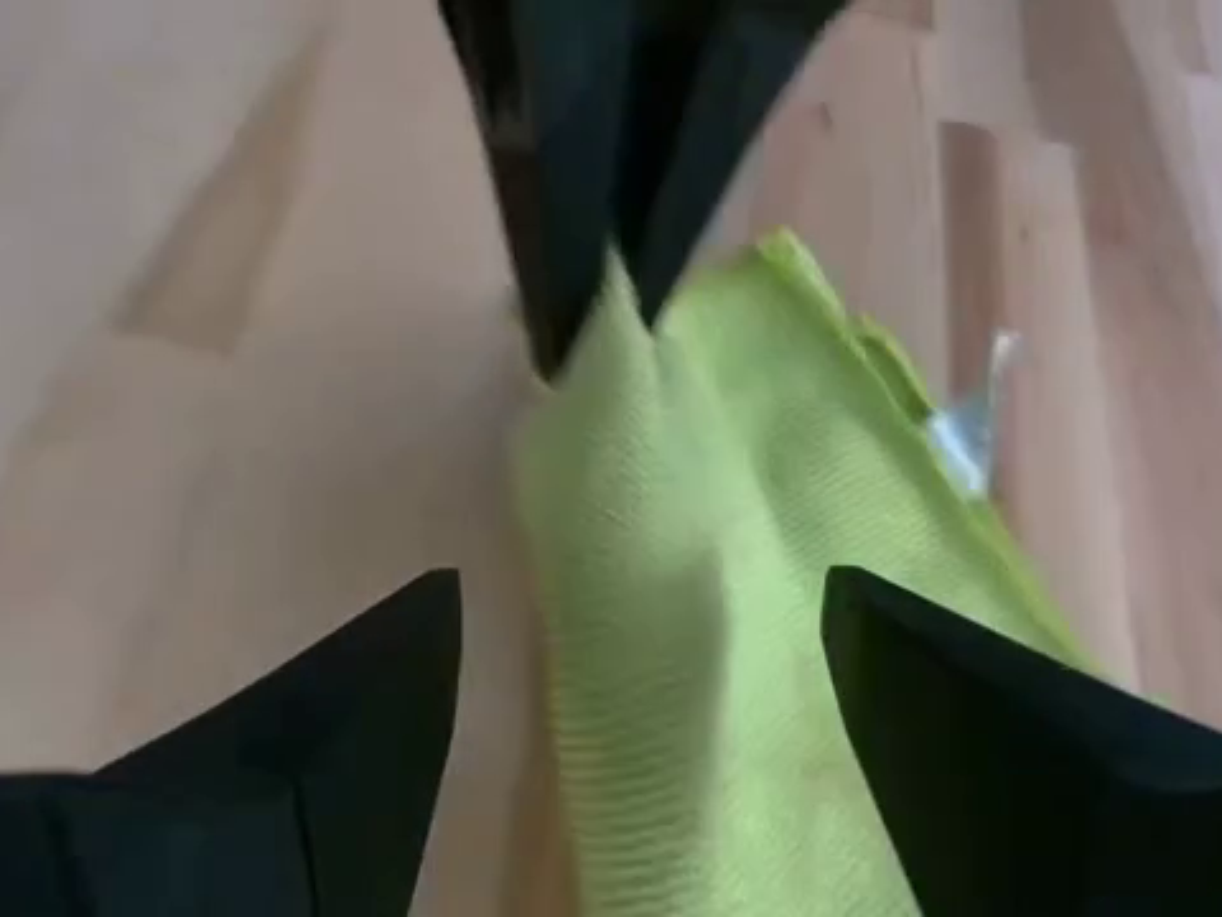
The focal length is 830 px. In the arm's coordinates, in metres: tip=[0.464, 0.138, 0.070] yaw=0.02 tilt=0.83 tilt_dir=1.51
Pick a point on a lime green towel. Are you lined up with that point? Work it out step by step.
Lime green towel: pixel (726, 467)
Spot straight below the gripper: (594, 707)
Offset right in the image ≈ 0.029 m
Offset up in the image ≈ 0.051 m
Image right, in the arm's axes = (cos(yaw), sin(yaw)) = (cos(0.02), sin(0.02)) = (1.000, 0.020)
Image up, in the arm's axes = (-sin(yaw), cos(yaw)) = (-0.020, 1.000)
Move = offset right * image right + offset up * image up = 0.029 * (1.000, 0.020) + 0.051 * (-0.020, 1.000) = (0.028, 0.052) m
Target = tip + move = (0.464, 0.138) + (0.028, 0.052) = (0.492, 0.190) m
Length of the move = sqrt(0.028^2 + 0.052^2) = 0.059 m
Lined up (within 0.02 m)? 0.059 >= 0.02, so no
